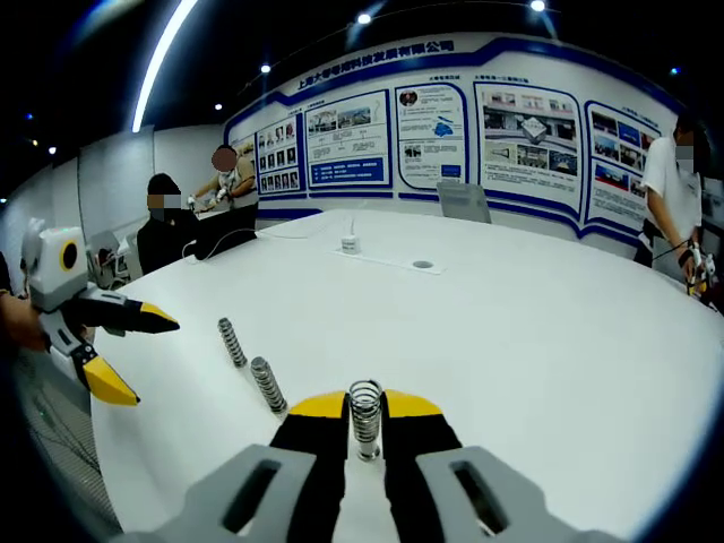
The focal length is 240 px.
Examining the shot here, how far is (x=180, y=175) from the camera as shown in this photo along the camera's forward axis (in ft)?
10.245

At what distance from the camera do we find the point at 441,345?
9.85 inches

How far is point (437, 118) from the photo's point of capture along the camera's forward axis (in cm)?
172.1

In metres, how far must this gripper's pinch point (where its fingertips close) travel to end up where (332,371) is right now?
0.108

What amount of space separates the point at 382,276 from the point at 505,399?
0.297 meters

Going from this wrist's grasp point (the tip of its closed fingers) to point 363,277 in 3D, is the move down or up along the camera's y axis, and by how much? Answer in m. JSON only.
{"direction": "up", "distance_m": 0.065}

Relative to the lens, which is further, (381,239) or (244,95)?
(244,95)

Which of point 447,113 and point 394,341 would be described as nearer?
point 394,341

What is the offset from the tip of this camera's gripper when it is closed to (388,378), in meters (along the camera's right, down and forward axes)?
(0.017, 0.032, 0.086)

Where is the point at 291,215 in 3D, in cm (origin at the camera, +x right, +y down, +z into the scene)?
(-110.8, -94.9, 332.3)

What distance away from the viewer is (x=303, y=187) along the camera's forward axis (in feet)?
9.672

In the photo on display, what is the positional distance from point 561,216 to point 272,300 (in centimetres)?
219.9

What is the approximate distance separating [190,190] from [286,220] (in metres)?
2.265

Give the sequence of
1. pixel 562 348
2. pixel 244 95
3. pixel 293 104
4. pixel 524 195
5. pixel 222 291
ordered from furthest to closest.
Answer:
pixel 244 95
pixel 293 104
pixel 524 195
pixel 222 291
pixel 562 348

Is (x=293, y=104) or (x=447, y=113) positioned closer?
(x=447, y=113)

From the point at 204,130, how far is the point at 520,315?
17.636ft

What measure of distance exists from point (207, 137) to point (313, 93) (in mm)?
2756

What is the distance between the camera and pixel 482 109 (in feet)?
4.794

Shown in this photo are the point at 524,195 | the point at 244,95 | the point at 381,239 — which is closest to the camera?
the point at 381,239

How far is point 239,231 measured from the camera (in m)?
0.706

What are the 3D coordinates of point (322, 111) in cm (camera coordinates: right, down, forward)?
(-51.3, -200.4, 229.1)

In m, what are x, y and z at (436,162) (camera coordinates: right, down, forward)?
(0.641, -1.073, 1.926)

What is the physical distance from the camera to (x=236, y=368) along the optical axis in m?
0.219

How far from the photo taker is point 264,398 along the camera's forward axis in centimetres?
18.5

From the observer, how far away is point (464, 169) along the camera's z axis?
1.809 meters

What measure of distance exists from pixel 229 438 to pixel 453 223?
93.6 cm

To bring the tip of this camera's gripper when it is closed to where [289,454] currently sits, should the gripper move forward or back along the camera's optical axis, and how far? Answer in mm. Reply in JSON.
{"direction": "back", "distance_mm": 73}
